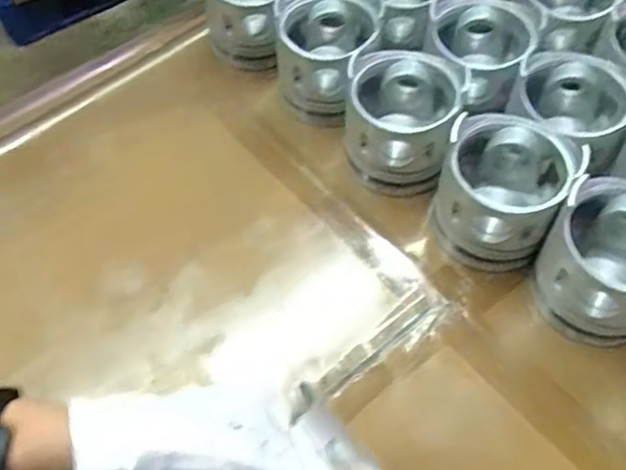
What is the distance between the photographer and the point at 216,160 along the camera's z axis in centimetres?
66.9

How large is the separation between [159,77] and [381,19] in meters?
0.268

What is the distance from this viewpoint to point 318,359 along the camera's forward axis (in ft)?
1.821

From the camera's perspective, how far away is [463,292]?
58.0 centimetres

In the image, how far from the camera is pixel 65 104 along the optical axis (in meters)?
0.700

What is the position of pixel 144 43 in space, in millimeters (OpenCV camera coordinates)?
(-198, -224, 758)

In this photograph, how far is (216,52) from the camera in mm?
740

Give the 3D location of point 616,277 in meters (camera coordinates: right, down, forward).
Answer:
(0.224, 0.032, 0.492)

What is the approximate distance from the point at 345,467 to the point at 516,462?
216mm

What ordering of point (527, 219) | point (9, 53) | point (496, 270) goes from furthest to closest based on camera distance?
point (9, 53)
point (496, 270)
point (527, 219)

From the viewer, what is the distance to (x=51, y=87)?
0.693 meters

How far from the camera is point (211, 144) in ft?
2.240

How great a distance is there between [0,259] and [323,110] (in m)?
0.346

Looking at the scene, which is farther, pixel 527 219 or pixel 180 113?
pixel 180 113

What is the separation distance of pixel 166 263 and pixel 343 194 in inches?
7.21

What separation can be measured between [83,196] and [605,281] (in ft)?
1.505

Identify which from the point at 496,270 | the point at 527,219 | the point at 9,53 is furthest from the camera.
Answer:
the point at 9,53

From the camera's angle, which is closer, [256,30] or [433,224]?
[433,224]

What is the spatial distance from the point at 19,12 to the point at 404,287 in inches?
80.66

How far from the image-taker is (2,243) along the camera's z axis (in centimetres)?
59.3

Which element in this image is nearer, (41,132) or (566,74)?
(566,74)

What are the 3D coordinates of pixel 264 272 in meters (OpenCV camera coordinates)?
(-0.045, 0.035, 0.600)

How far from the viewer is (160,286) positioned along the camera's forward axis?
58.8cm
